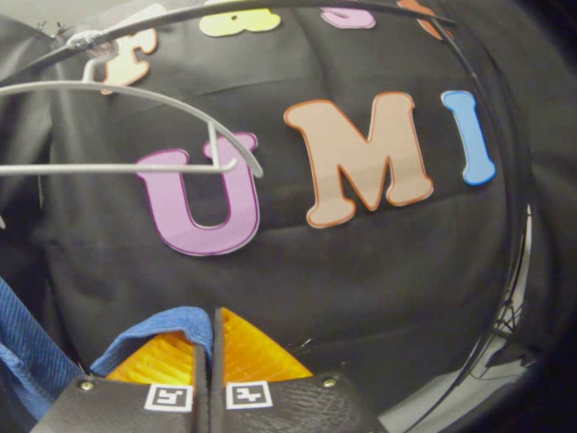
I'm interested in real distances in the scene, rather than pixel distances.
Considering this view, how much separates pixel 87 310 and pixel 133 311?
147 mm

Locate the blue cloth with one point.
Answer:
(7,327)

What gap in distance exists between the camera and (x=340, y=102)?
0.57 meters

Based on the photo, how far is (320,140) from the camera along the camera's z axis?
559 millimetres

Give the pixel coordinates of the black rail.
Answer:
(291, 1)

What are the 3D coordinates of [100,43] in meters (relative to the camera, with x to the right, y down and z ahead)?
(-0.179, -0.211, 0.167)

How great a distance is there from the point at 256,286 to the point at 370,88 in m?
0.60

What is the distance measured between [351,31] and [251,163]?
65.6 cm

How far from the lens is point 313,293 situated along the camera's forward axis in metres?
0.57

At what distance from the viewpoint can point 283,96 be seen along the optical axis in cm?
55.7

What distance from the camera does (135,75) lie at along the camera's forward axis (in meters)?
0.52

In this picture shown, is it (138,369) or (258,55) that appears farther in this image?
(258,55)

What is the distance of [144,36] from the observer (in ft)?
1.69

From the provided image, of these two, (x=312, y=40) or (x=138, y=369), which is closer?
(x=138, y=369)

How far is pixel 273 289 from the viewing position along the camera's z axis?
0.57 m

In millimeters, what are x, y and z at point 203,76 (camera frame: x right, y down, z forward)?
(-186, -392, 541)

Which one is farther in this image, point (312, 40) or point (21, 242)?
point (312, 40)

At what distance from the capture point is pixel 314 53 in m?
0.57

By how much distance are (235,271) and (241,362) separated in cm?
48.6
